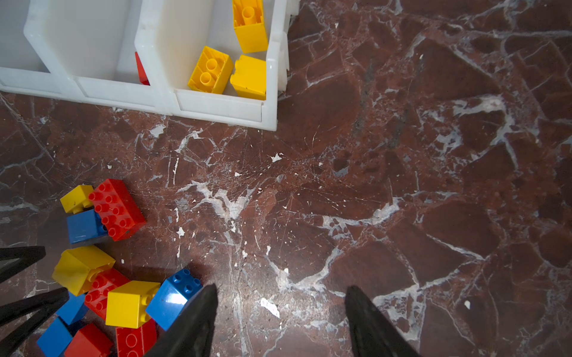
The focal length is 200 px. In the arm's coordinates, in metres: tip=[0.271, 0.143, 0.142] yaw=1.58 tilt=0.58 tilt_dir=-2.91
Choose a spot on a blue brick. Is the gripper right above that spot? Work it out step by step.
Blue brick: at (181, 286)
Where the gripper would land: (293, 239)
Error right in the image ≈ -0.117 m
Error up in the image ≈ -0.043 m
Image right, in the arm's axes = (cos(yaw), sin(yaw)) = (cos(1.58), sin(1.58)) = (-0.009, 1.000)
Image up, in the arm's axes = (-sin(yaw), cos(yaw)) = (-1.000, -0.009)
Move = error right · image right + error up · image up = -0.117 · (-0.009, 1.000) + (-0.043) · (-1.000, -0.009) = (0.044, -0.117) m
Goal = tip + move = (0.271, 0.143) + (0.044, -0.117) = (0.315, 0.026) m
Distance to move = √(0.044² + (-0.117)²) = 0.125 m
Lined up (within 0.02 m)? 0.125 ≥ 0.02, so no
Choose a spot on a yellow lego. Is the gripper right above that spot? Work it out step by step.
Yellow lego: at (249, 27)
Where the gripper would land: (293, 239)
Error right in the image ≈ -0.041 m
Error up in the image ≈ 0.208 m
Image right, in the arm's axes = (cos(yaw), sin(yaw)) = (cos(1.58), sin(1.58)) = (-0.009, 1.000)
Image up, in the arm's axes = (-sin(yaw), cos(yaw)) = (-1.000, -0.009)
Move = error right · image right + error up · image up = -0.041 · (-0.009, 1.000) + 0.208 · (-1.000, -0.009) = (-0.208, -0.043) m
Goal = tip + move = (0.271, 0.143) + (-0.208, -0.043) = (0.063, 0.100) m
Distance to move = √((-0.208)² + (-0.043)²) = 0.212 m
Lined up (within 0.02 m)? 0.212 ≥ 0.02, so no
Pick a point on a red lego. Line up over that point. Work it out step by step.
Red lego: at (124, 221)
Where the gripper would land: (293, 239)
Error right in the image ≈ -0.194 m
Error up in the image ≈ 0.020 m
Image right, in the arm's axes = (cos(yaw), sin(yaw)) = (cos(1.58), sin(1.58)) = (-0.009, 1.000)
Image up, in the arm's axes = (-sin(yaw), cos(yaw)) = (-1.000, -0.009)
Move = error right · image right + error up · image up = -0.194 · (-0.009, 1.000) + 0.020 · (-1.000, -0.009) = (-0.018, -0.194) m
Goal = tip + move = (0.271, 0.143) + (-0.018, -0.194) = (0.253, -0.051) m
Distance to move = √((-0.018)² + (-0.194)²) = 0.195 m
Lined up before the move (within 0.02 m)? 0.195 ≥ 0.02, so no
